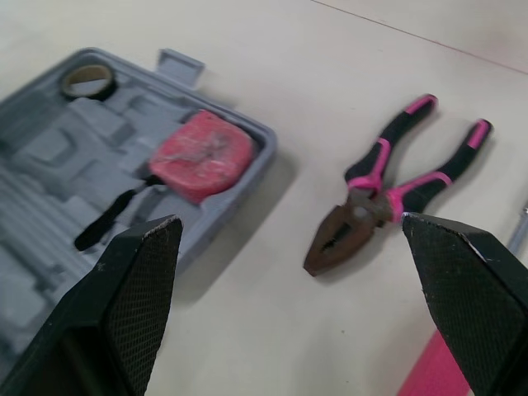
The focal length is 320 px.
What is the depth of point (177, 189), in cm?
19.5
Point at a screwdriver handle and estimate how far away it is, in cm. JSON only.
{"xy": [364, 175], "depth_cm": 18.5}
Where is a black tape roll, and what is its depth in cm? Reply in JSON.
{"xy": [87, 73], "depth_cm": 26.5}
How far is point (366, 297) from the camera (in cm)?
16.7
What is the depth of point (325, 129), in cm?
22.6
